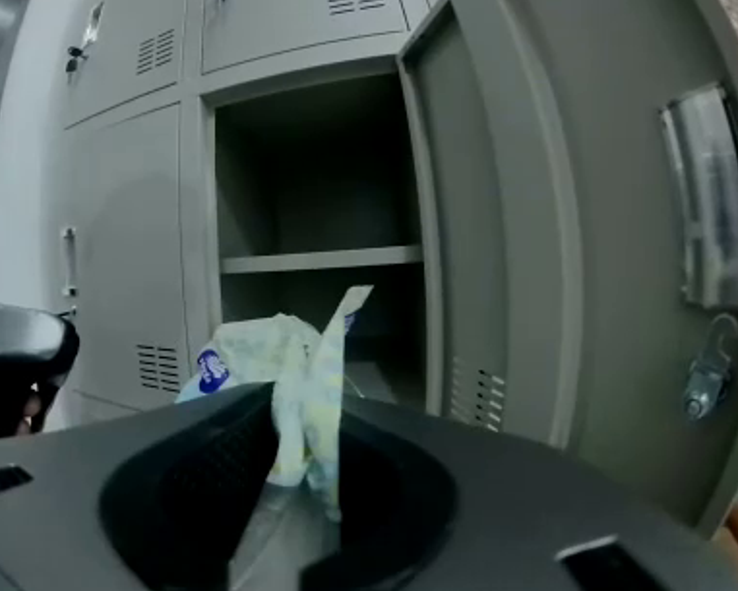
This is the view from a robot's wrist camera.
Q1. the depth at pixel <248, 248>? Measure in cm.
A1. It's roughly 49.8cm from the lens.

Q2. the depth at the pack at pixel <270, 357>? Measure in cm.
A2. It's roughly 13.4cm from the lens.

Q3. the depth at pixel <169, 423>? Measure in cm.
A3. It's roughly 6.8cm from the lens.

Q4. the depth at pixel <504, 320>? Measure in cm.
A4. It's roughly 22.6cm from the lens.

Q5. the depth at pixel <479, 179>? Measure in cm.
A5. It's roughly 22.3cm from the lens.

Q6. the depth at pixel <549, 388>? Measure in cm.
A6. It's roughly 18.3cm from the lens.

